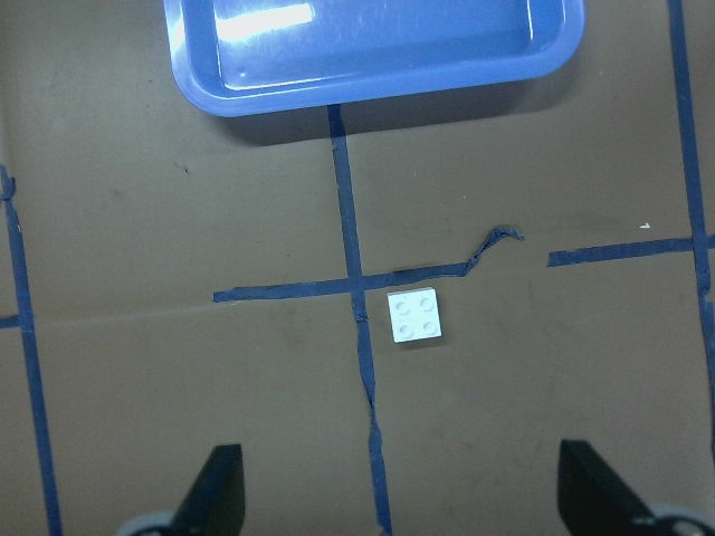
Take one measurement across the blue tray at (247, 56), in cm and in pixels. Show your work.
Actual size ≈ 25.1 cm
Opposite edges: (172, 58), (568, 58)
Apparent size = 568 - 172 = 396 px
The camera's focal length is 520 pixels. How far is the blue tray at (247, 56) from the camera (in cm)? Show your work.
Distance = focal length * actual size / apparent size = 520 * 25.1 / 396 = 33.0 cm
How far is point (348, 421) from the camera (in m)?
0.367
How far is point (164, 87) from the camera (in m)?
0.365
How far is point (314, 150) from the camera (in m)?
0.363
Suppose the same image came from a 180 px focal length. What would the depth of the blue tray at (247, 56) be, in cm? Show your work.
Distance = focal length * actual size / apparent size = 180 * 25.1 / 396 = 11.4 cm
